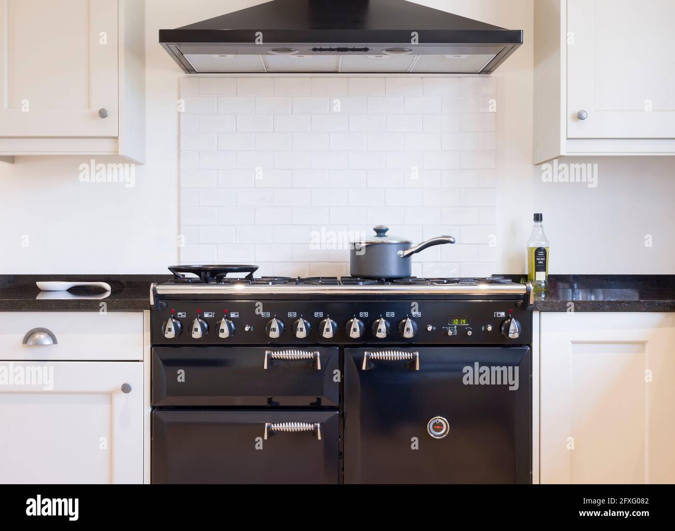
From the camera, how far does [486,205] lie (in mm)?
2256

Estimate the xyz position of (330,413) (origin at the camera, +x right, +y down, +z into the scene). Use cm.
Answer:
(-2, 51, 162)

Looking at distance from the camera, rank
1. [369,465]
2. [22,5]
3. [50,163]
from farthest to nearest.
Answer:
[50,163] → [22,5] → [369,465]

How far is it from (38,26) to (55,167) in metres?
0.63

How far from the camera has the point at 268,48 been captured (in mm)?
1826

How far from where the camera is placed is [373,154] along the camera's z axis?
2252 millimetres

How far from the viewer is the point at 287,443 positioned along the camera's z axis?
1.61 meters

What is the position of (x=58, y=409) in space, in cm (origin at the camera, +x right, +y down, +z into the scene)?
(-98, 50, 165)

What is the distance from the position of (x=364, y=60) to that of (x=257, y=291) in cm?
114

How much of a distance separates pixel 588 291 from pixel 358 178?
1.12m

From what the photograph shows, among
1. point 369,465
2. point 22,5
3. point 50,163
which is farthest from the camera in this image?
point 50,163

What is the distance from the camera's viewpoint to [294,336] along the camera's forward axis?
1.62 meters

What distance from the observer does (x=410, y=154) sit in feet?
7.39

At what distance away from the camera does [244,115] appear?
2.24 metres

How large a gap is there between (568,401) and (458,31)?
1.40 metres

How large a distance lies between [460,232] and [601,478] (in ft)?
3.74

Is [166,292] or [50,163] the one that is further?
[50,163]

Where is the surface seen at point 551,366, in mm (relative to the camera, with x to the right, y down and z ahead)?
(749, 352, 1652)

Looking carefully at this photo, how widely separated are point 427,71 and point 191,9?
1.16m

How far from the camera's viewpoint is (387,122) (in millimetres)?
2250

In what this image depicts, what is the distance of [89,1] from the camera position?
1910 millimetres

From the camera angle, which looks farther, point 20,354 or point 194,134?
point 194,134

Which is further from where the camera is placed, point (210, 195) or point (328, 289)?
point (210, 195)
